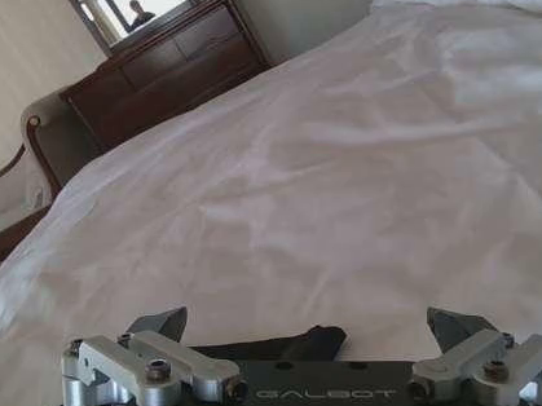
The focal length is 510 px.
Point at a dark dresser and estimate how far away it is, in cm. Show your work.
Pixel: (205, 52)
Edges: (82, 118), (247, 29)
Apparent size = √((247 - 82)² + (118 - 29)²) = 187 px
Real size ≈ 112.1 cm
Depth = focal length · real size / apparent size = 510 · 112.1 / 187 = 305.7 cm
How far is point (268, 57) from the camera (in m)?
3.162
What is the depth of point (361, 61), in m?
0.883
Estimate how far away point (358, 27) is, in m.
1.352
